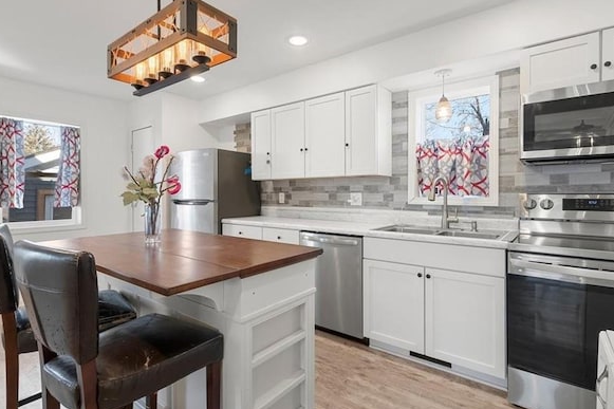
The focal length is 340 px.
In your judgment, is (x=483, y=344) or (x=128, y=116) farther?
(x=128, y=116)

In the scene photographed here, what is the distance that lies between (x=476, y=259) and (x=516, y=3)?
1.66 metres

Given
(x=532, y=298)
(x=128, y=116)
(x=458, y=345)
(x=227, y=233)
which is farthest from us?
(x=128, y=116)

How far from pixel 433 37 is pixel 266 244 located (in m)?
1.97

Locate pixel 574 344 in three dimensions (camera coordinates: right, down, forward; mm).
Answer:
(1365, 712, 1713)

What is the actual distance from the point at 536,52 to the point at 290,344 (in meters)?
2.26

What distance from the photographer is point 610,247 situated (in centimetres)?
171

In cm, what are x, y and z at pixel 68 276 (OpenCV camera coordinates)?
(-66, 20, 94)

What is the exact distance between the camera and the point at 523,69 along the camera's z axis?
2169 mm

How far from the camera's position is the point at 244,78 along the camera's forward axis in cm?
364

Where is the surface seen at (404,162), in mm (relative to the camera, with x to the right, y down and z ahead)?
(876, -379, 3047)

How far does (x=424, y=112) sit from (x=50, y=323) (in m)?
2.93

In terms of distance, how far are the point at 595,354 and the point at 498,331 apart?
46 cm

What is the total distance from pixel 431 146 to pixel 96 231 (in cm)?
417

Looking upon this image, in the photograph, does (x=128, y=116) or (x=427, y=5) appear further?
(x=128, y=116)

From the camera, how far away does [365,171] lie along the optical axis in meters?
2.93

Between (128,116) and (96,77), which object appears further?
(128,116)

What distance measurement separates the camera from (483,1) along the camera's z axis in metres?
2.20

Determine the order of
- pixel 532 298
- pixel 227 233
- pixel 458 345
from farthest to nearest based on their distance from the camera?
pixel 227 233
pixel 458 345
pixel 532 298

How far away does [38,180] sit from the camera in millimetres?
3996

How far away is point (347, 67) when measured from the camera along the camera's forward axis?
3.00 metres

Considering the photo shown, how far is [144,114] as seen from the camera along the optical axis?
4375 mm

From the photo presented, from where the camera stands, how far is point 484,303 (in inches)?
81.3
